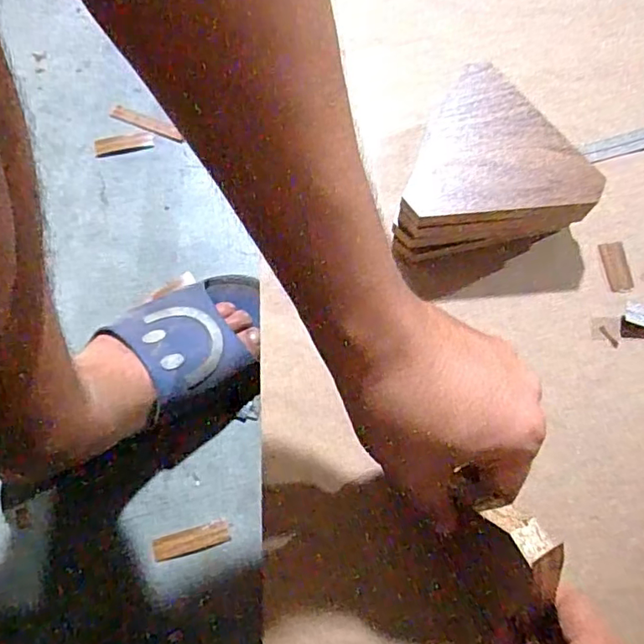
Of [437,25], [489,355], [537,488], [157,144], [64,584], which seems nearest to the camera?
[489,355]

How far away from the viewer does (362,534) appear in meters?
0.392

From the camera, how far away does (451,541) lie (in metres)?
0.388

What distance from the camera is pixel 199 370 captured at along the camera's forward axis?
0.482m

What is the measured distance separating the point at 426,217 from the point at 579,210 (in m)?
0.111

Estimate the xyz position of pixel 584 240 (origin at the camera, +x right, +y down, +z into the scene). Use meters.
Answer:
(0.212, -0.066, 0.455)

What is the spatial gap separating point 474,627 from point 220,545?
23.0cm

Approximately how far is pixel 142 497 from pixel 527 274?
0.384 m

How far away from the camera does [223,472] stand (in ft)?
1.688

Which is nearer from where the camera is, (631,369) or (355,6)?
(631,369)

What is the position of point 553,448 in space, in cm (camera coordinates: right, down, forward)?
(16.8, 9.2, 40.8)

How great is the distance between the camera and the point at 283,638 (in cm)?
36.9

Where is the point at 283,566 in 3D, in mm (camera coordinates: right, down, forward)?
(-26, 168, 385)

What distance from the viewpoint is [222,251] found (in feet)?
1.907

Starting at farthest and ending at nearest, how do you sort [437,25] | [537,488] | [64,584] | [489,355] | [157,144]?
[157,144], [437,25], [64,584], [537,488], [489,355]

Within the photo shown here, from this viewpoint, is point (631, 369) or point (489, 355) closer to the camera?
point (489, 355)

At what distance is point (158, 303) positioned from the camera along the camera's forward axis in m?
0.518

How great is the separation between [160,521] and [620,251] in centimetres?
45.2

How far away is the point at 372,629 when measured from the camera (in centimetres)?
37.2

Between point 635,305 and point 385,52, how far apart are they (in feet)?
1.025

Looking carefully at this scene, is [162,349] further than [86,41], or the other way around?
[86,41]

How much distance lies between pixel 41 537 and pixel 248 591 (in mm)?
184

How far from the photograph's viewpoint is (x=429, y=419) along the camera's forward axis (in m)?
0.261
